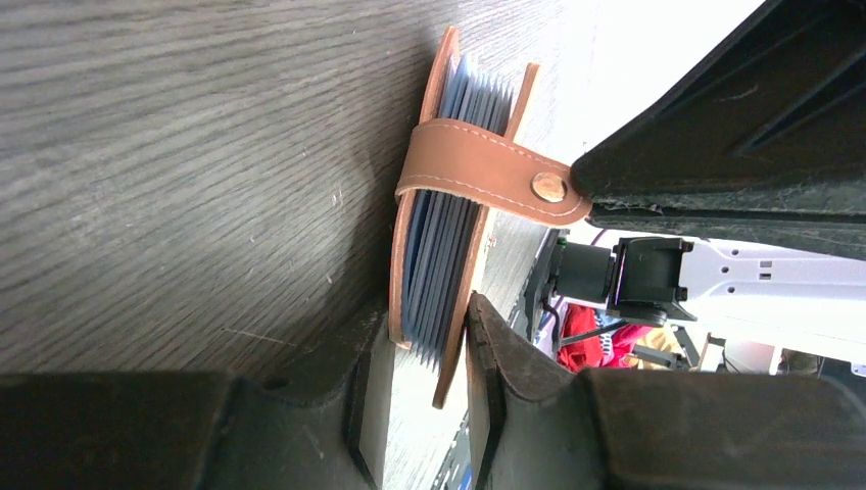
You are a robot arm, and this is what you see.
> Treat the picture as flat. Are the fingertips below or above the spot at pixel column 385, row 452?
above
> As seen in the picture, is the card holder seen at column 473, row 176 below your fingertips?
no
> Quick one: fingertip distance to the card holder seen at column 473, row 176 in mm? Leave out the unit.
53
